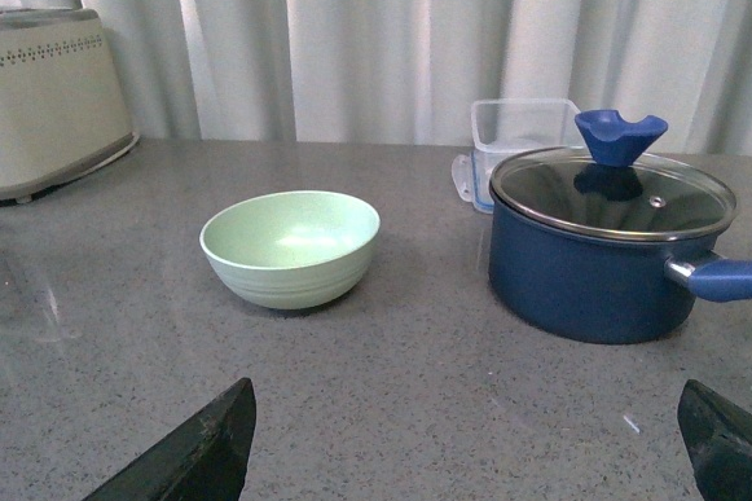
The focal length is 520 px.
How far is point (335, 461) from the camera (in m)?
0.274
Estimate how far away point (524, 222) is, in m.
0.340
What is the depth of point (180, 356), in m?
0.348
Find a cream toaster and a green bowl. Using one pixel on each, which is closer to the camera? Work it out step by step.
Cream toaster: at (65, 115), depth ≈ 61.1 cm
Green bowl: at (291, 250), depth ≈ 45.1 cm
Comparison: 45.1 < 61.1
Answer: green bowl
